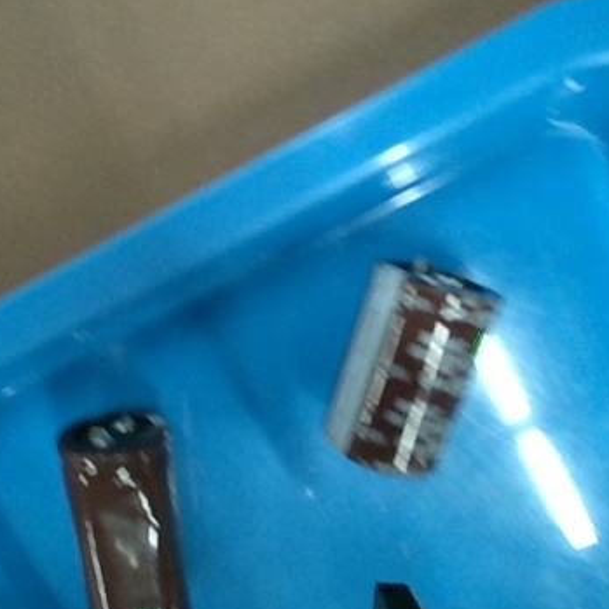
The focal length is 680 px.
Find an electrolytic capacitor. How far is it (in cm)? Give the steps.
Pixel: (124, 531)
Opposite edges: (80, 541), (174, 525)
Apparent size = √((174 - 80)² + (541 - 525)²) = 95 px
True size ≈ 2.5 cm
Depth = focal length · true size / apparent size = 680 · 2.5 / 95 = 17.9 cm
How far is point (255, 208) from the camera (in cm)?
14.2
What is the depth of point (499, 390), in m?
0.179
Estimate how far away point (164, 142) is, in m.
0.170
